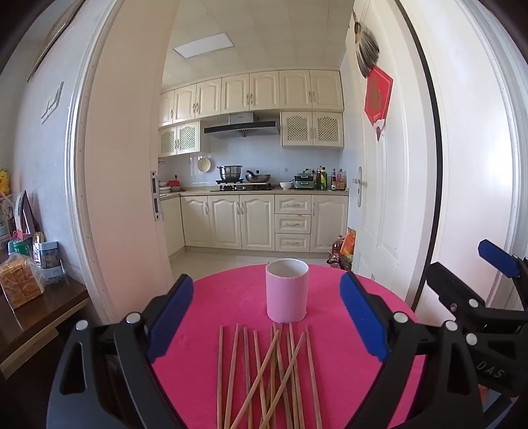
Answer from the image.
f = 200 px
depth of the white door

33.1in

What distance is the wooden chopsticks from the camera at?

9.0in

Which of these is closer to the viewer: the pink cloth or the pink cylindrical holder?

the pink cylindrical holder

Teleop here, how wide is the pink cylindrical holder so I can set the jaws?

3.1in

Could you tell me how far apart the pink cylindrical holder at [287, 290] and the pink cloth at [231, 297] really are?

6.8in

